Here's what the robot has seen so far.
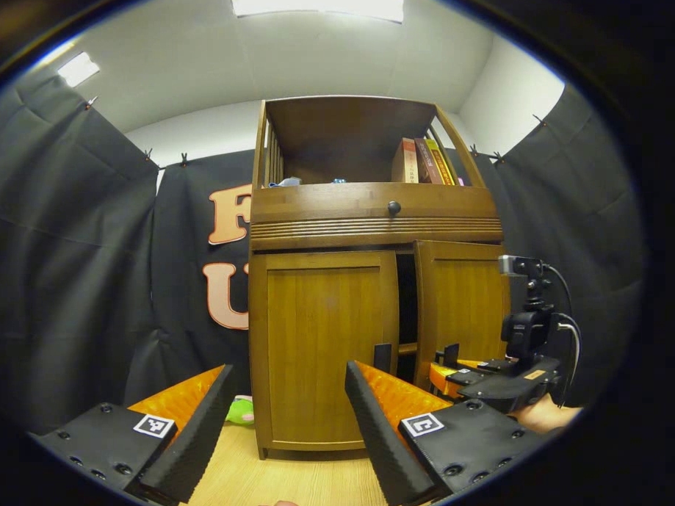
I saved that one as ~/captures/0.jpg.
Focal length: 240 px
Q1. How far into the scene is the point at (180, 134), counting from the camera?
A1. I'd estimate 1.861 m.

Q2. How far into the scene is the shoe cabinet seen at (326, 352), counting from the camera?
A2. Looks like 0.408 m.

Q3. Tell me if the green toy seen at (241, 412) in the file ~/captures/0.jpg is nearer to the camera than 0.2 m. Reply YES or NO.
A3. NO.

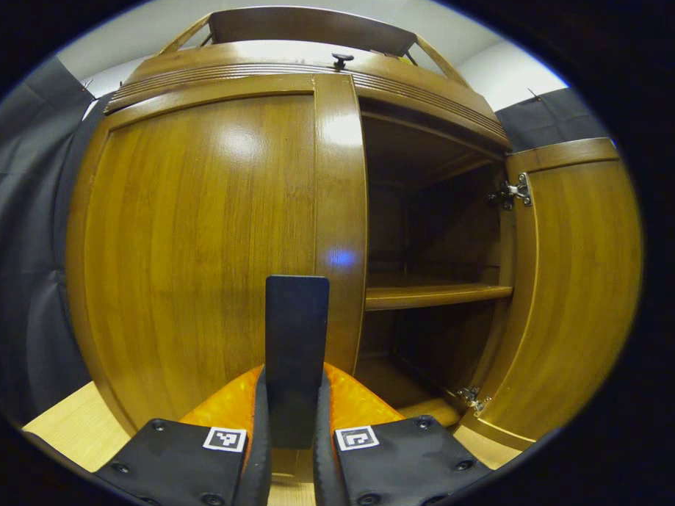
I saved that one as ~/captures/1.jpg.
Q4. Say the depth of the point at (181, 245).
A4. 0.148 m from the camera.

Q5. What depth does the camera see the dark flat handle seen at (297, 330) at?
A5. 0.117 m.

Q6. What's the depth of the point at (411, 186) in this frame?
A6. The point at (411, 186) sits about 0.542 m away.

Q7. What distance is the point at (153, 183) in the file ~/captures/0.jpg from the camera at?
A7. It's roughly 0.957 m from the lens.

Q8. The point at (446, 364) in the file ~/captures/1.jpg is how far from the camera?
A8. The point at (446, 364) in the file ~/captures/1.jpg sits about 0.400 m away.

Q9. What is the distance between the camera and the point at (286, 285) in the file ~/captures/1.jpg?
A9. About 0.119 m from the camera.

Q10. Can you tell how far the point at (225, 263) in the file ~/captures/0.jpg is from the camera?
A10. It's 0.908 m away.

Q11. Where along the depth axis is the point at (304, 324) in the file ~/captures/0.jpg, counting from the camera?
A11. The camera is 0.417 m from the point at (304, 324) in the file ~/captures/0.jpg.

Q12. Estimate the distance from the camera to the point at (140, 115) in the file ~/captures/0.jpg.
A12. Its depth is about 1.637 m.

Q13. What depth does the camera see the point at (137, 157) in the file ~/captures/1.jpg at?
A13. It's about 0.139 m away.

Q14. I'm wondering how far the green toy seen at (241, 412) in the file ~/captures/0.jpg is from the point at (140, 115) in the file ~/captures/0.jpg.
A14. About 3.473 m apart.

